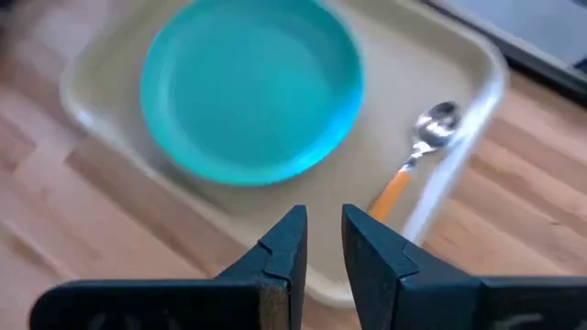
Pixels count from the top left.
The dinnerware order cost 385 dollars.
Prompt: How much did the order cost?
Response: The order cost 385 dollars.

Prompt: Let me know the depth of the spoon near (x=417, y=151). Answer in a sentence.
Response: Looking through the camera, the spoon near (x=417, y=151) is about 34.0 centimetres away.

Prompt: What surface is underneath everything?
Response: A wood-look surface

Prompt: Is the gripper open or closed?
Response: Slightly open

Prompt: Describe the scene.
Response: A beige tray holds a round teal plate and a metal spoon with an orange handle. Two dark gripper fingers reach in from the bottom of the view. The tray rests on a wood-look surface, with a grey object partly visible in the top right corner.

